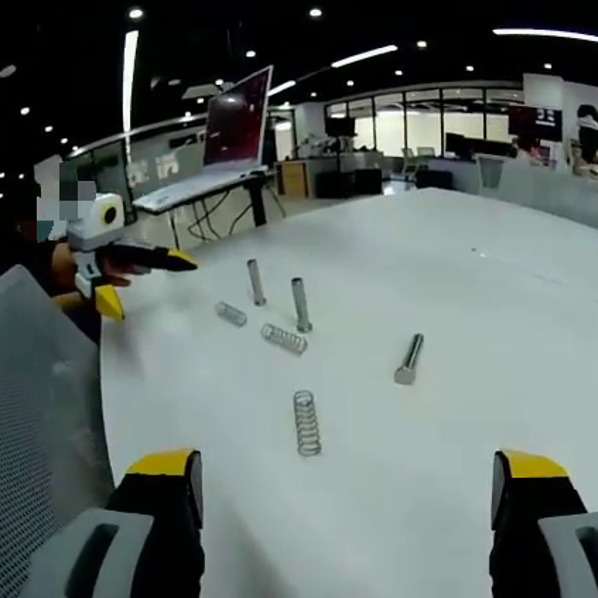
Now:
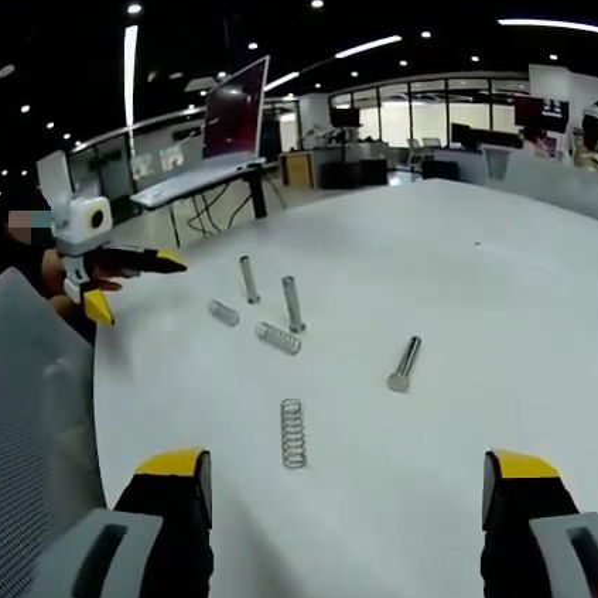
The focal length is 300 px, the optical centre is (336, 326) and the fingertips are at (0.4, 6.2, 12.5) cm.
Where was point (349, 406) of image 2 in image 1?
[358, 399]
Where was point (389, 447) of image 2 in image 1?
[398, 436]
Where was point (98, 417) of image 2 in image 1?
[106, 414]
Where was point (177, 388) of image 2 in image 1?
[187, 383]
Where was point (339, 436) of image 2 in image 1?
[350, 426]
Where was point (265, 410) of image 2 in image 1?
[270, 409]
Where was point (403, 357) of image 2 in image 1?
[407, 352]
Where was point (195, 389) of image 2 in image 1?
[206, 385]
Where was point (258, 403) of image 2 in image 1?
[264, 402]
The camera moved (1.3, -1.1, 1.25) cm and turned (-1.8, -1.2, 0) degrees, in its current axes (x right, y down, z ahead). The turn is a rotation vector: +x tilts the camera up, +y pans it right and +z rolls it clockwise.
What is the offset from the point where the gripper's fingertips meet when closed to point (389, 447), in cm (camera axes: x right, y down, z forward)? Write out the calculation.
In image 1: (398, 436)
Lens distortion: too large to triangulate
Depth ≈ 18.8 cm
Right of the camera ≈ 3.6 cm
Down from the camera ≈ 8.2 cm
From the fingertips = (right, down, depth) − fingertips = (3.6, 8.2, 18.8) − (0.4, 6.2, 12.5) = (3.2, 2.0, 6.3) cm
Is that point where the fingertips would close? no
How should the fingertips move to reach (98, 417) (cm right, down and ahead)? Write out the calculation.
In image 1: (106, 414)
Lens distortion: too large to triangulate
Depth ≈ 21.9 cm
Right of the camera ≈ -23.8 cm
Down from the camera ≈ 9.2 cm
From the fingertips = (right, down, depth) − fingertips = (-23.8, 9.2, 21.9) − (0.4, 6.2, 12.5) = (-24.2, 3.0, 9.4) cm
Is that point where the fingertips would close? no
